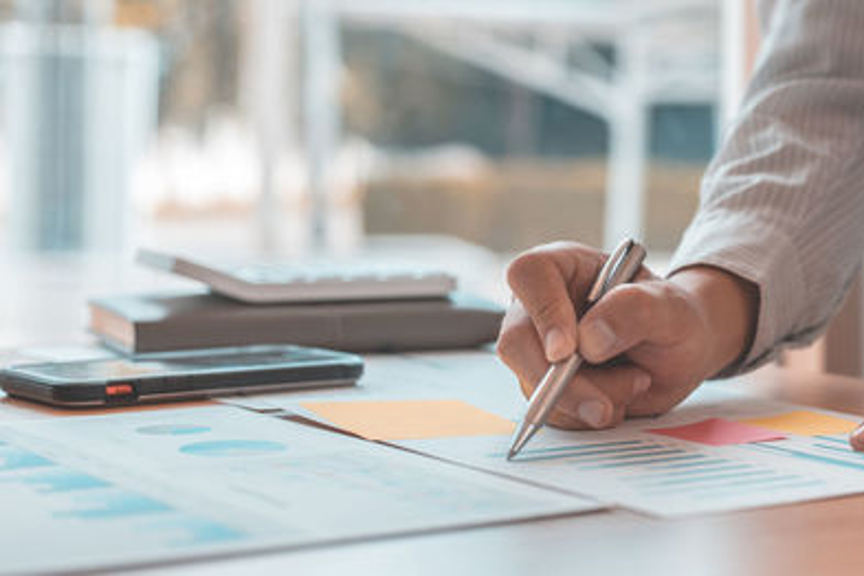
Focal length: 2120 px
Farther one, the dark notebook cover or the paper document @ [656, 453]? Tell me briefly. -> Farther: the dark notebook cover
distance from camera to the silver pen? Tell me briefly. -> Estimated at 79.7 centimetres.
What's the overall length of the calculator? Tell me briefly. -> About 16.4 centimetres.
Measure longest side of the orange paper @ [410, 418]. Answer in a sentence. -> That's around 8.2 centimetres.
